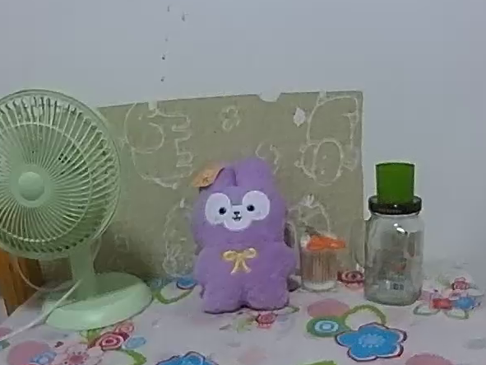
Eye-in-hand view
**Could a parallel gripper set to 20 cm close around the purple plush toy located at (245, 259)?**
yes

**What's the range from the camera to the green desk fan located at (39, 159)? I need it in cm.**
about 53.8 cm

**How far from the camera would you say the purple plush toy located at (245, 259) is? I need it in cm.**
about 68.3 cm

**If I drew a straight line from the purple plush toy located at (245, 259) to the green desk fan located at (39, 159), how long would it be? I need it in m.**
about 0.302 m

